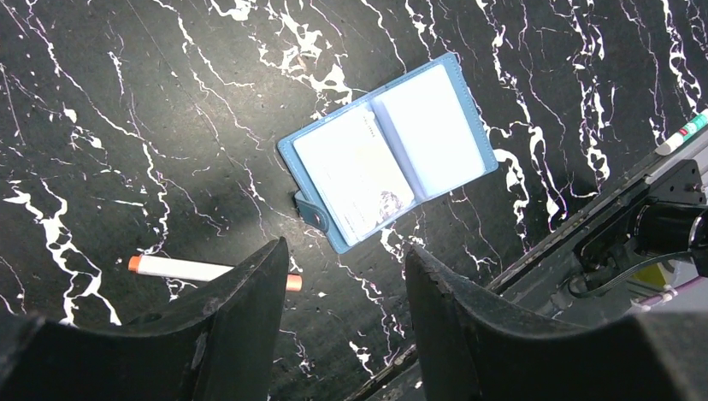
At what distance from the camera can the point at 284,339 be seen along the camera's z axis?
30.1 cm

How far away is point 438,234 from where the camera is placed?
339 mm

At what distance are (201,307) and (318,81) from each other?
23.7 centimetres

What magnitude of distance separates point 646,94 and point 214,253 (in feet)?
1.563

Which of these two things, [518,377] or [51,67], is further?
[51,67]

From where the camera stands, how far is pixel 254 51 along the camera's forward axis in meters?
0.269

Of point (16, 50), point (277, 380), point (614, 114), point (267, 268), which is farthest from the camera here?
point (614, 114)

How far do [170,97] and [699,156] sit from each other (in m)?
0.587

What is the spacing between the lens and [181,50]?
0.253m

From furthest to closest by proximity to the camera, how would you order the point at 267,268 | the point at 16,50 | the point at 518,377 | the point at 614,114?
the point at 614,114
the point at 16,50
the point at 267,268
the point at 518,377

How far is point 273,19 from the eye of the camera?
27.1 centimetres

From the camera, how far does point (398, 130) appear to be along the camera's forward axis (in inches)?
11.78

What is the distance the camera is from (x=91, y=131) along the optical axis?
9.47 inches

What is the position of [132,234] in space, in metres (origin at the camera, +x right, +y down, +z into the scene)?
(-0.155, 0.024, 0.256)

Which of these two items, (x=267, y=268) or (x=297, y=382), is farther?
(x=297, y=382)

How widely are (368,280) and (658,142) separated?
378 mm

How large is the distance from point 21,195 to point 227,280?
0.223 metres

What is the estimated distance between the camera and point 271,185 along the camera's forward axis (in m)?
0.284

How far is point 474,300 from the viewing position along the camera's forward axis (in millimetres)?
85

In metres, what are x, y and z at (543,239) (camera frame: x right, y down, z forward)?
(0.196, 0.041, 0.382)

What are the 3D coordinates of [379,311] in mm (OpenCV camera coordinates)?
(22, 99, 328)

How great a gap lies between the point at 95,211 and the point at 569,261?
0.439 m

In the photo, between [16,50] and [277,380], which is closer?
[16,50]
